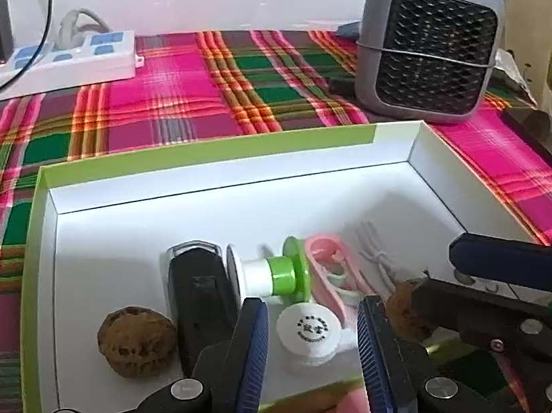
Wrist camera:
### If we want the black car key @ [200, 292] and the grey fan heater less likely to touch, which way should the grey fan heater be nudged sideways in the picture, left or right?
right

### Suppose the grey fan heater and the white-and-green spool switched positions. On which side of the grey fan heater would the white-and-green spool then be, right or left?
right

### Would you be wrong to say the white power strip is in neither the centre nor the right of the picture?
no

### To push the white power strip off the farther of the photo's left and right edges, which side of it do I poke, left or right?
left

### In photo terms, if a rope tied to the brown walnut is pulled rightwards, does the brown walnut move away from the centre or toward the centre?
toward the centre

### If this photo were printed on thin paper and viewed through the back against a light, would the brown walnut appear to the right or left of the pink clip?
right

